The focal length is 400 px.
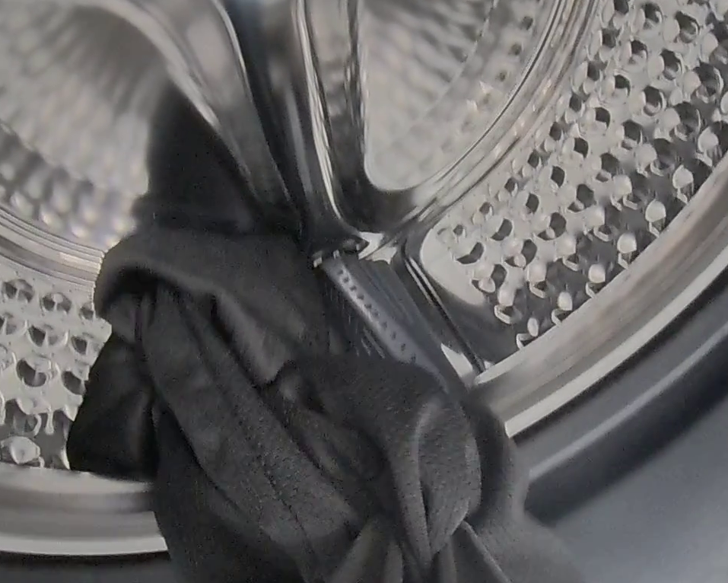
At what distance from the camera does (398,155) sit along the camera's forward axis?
0.28 m

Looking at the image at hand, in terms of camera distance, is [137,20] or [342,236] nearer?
[137,20]

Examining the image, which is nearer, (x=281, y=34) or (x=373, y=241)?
(x=281, y=34)

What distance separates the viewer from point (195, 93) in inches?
8.03

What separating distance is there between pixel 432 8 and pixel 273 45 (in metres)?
0.11

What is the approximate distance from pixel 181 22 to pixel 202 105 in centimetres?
4.8

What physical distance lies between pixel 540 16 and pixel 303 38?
187mm

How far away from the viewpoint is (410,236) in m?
0.32

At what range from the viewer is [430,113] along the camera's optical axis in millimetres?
279

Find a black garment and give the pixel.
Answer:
[290, 443]

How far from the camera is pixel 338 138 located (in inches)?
9.97

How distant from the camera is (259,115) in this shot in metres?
0.22

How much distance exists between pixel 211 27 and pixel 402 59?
0.397ft

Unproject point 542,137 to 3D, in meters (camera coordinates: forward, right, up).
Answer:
(0.277, 0.136, 0.121)

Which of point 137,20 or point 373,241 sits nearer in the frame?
point 137,20

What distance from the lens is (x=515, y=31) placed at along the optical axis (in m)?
0.26

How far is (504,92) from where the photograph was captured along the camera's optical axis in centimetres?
28.7

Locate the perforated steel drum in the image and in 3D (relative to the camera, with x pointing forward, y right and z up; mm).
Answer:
[592,30], at (236, 166, 200)

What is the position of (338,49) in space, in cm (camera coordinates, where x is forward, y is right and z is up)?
(21.2, -1.7, 14.1)
